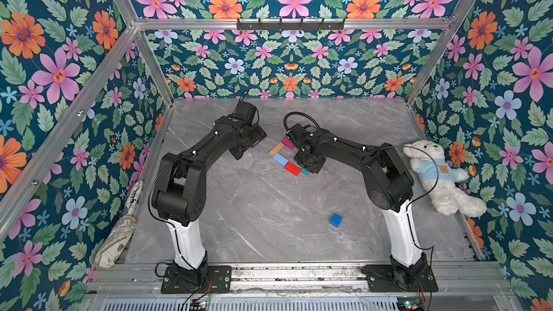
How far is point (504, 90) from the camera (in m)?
0.757
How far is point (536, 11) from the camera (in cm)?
66.3
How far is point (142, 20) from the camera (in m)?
0.945
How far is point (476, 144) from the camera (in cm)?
87.0
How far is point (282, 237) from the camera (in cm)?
83.8
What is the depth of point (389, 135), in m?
1.097
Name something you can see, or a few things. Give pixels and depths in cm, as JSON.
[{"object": "natural wood block", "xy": [280, 146], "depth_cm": 104.8}, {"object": "magenta rectangular block", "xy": [285, 141], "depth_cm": 106.2}, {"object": "blue square block", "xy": [336, 220], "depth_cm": 85.9}, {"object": "black hook rail", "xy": [301, 25], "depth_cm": 93.9}, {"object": "aluminium front rail", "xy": [477, 278], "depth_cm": 76.4}, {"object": "rolled patterned cloth", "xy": [112, 250], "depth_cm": 77.9}]
